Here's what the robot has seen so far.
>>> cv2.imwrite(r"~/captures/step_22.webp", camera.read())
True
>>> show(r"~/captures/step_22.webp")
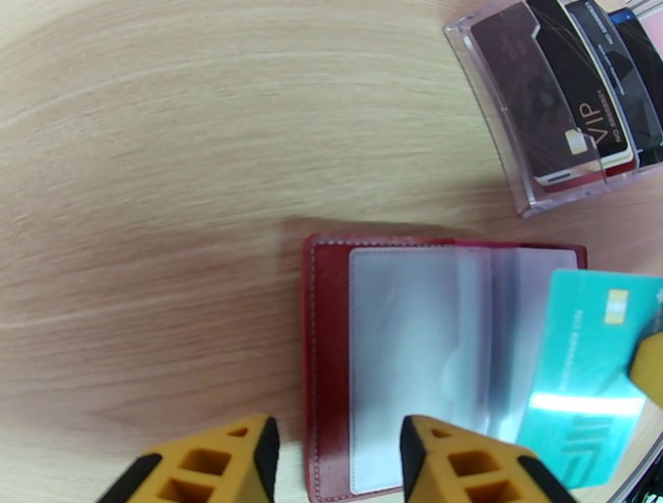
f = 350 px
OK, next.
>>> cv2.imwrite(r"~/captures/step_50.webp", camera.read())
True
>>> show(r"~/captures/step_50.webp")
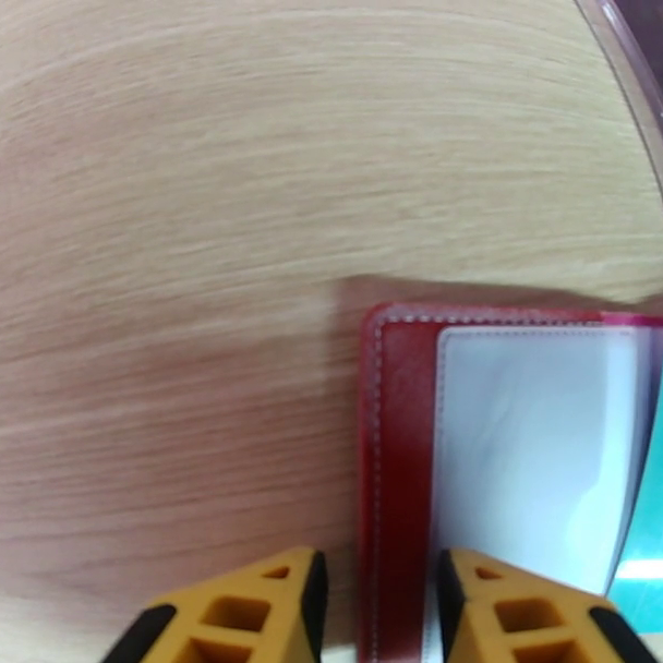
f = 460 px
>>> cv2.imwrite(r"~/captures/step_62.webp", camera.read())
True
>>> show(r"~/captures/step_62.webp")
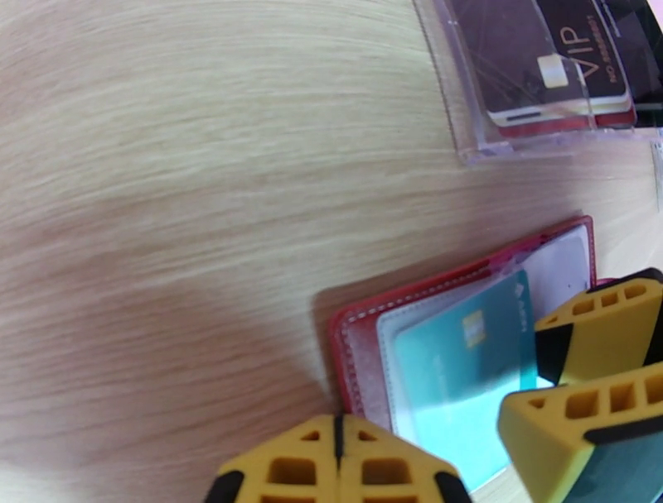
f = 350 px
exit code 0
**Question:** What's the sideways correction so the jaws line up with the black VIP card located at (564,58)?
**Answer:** right: 7.4 centimetres

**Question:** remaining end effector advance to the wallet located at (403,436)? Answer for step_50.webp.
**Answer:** 1.1 centimetres

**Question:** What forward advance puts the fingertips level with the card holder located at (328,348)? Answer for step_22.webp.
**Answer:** 2.9 centimetres

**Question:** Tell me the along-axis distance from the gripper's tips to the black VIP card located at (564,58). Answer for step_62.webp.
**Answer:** 4.2 centimetres

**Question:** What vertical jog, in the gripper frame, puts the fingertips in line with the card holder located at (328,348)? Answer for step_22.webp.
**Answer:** up: 0.6 centimetres

